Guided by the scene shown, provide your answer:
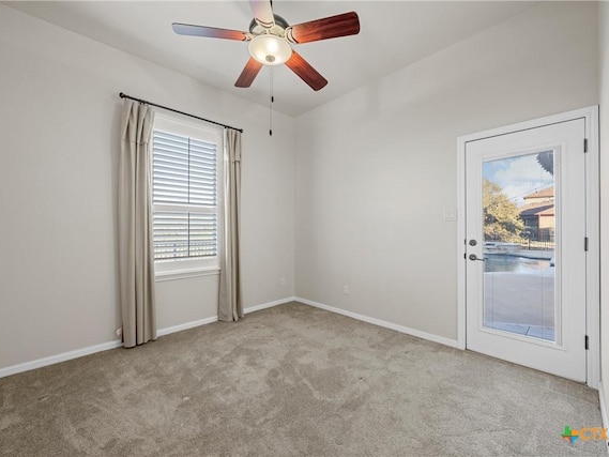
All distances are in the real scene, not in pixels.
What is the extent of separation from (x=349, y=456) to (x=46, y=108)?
140 inches

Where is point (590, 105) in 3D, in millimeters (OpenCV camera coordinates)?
(2154, -927, 2114)

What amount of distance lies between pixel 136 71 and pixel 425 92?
10.2 feet

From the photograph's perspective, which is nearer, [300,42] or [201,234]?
[300,42]

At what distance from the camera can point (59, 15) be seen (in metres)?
2.48

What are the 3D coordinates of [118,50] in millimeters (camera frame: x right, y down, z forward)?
(-1901, -1818, 2958)

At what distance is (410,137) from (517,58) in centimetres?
110

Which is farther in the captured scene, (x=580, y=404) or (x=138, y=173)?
(x=138, y=173)

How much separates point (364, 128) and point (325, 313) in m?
2.55

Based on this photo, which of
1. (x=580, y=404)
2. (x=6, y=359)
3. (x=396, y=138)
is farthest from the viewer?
(x=396, y=138)

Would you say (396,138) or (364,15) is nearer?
(364,15)

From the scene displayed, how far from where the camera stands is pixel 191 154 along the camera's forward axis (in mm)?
3541

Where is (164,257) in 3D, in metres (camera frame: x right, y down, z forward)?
(-1.62, 0.33, 3.34)

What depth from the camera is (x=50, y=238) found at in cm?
259

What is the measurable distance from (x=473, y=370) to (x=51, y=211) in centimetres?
391

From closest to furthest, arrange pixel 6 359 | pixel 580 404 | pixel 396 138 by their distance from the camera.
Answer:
pixel 580 404
pixel 6 359
pixel 396 138

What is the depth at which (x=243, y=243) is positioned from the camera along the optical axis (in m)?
4.06

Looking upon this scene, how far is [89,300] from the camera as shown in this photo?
2790mm

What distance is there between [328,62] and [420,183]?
1.69m

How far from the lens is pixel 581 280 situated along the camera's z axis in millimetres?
2163

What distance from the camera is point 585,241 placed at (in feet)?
7.01

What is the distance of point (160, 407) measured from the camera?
1.94 metres

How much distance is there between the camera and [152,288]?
3.07 meters
